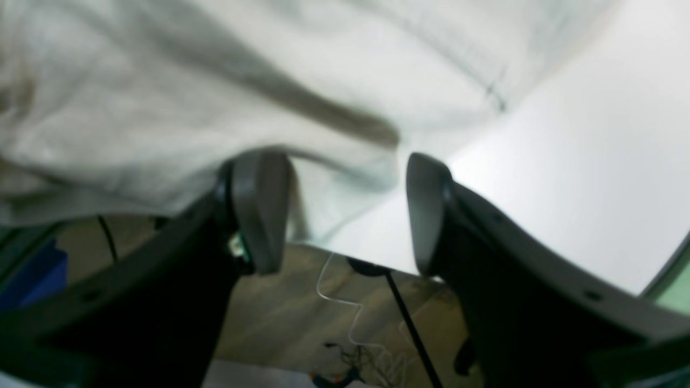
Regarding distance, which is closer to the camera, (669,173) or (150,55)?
(150,55)

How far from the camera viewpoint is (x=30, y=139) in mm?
89

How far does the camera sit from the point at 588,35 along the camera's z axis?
106 millimetres

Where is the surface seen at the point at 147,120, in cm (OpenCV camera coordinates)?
(-6.3, -2.4, 9.4)

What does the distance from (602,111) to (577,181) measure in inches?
1.24

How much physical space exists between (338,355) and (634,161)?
3.838 feet

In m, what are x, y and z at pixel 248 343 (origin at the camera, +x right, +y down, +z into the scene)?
(-0.331, 0.509, 1.005)

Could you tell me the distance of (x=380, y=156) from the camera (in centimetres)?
11.4

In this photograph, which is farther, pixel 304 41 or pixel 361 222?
pixel 361 222

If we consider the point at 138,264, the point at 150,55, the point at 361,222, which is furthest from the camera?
the point at 361,222

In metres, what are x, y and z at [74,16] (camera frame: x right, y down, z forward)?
(-0.075, -0.049, 0.080)

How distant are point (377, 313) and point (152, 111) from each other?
107.3 centimetres

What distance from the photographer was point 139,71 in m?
0.088

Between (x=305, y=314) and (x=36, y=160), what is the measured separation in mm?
991

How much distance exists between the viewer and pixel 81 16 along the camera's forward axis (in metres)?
0.080

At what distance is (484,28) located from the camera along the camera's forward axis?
0.098 meters

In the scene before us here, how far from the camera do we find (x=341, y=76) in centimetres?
9.7

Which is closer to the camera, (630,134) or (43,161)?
(43,161)

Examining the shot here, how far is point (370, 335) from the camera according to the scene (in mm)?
1095

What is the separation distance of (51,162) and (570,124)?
18.8 cm

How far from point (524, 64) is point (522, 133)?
2.7 cm

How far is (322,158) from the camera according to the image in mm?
109

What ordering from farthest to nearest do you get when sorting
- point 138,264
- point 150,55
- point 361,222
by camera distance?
point 361,222 → point 150,55 → point 138,264
